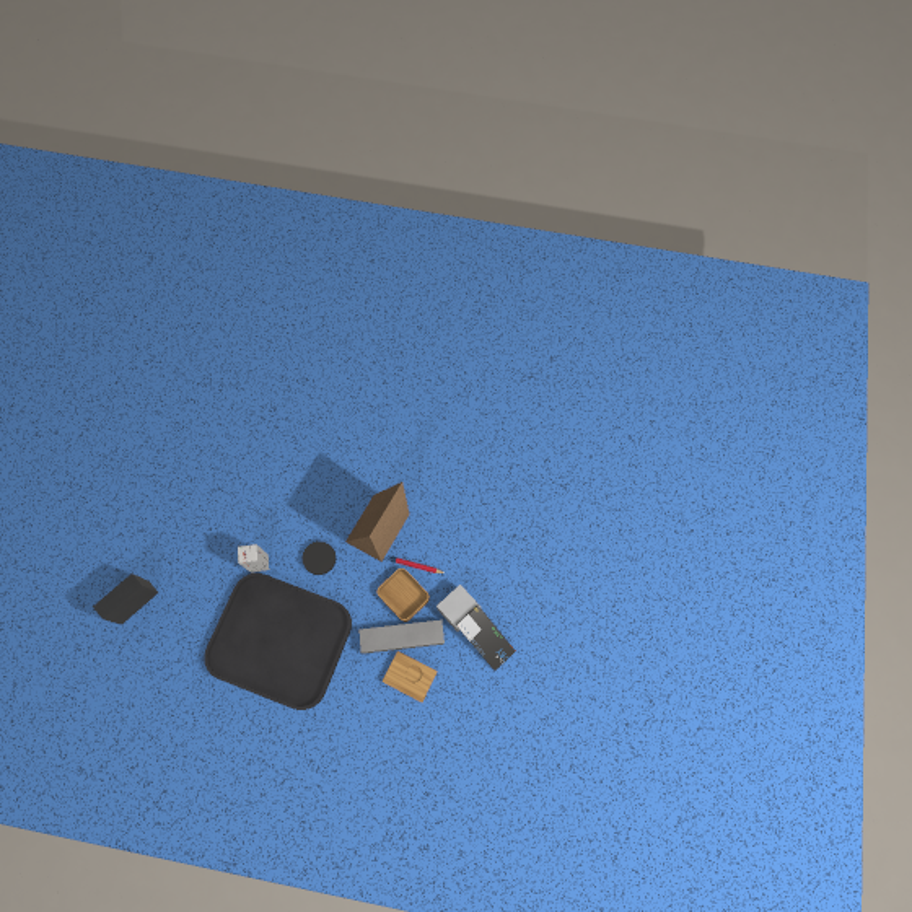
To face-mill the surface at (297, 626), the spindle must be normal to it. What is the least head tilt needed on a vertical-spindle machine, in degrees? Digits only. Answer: 0
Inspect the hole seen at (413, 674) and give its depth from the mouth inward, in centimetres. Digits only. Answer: 0.4
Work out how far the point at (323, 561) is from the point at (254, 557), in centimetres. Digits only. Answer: 11.4
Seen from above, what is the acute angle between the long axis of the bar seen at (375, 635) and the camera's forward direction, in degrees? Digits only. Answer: 83
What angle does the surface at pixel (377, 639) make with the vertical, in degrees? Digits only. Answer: 90
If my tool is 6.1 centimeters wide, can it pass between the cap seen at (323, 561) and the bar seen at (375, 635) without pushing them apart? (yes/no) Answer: Yes.
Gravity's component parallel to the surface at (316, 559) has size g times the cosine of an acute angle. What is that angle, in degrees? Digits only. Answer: 90
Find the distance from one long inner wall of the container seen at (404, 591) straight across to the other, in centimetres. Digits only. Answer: 5.5
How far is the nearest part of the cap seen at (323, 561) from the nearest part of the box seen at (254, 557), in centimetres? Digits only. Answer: 5.5
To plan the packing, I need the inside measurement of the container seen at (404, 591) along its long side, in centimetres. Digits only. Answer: 6.5
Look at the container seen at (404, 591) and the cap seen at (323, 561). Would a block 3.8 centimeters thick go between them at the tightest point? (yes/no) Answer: Yes.
